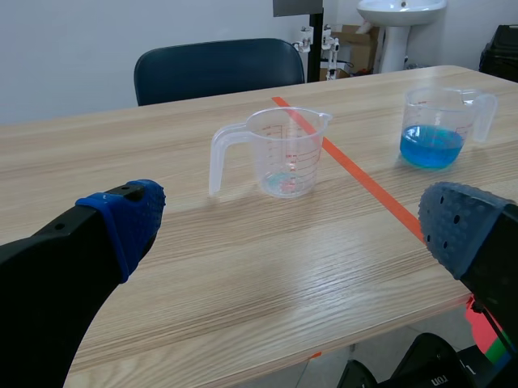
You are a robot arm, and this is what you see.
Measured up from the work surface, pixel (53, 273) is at 178 mm.
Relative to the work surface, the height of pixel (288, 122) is 71 mm.
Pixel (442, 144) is 40 mm above the work surface.
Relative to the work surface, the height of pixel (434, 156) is 21 mm.
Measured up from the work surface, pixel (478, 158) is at 0 mm.
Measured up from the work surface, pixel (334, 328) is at 0 mm.
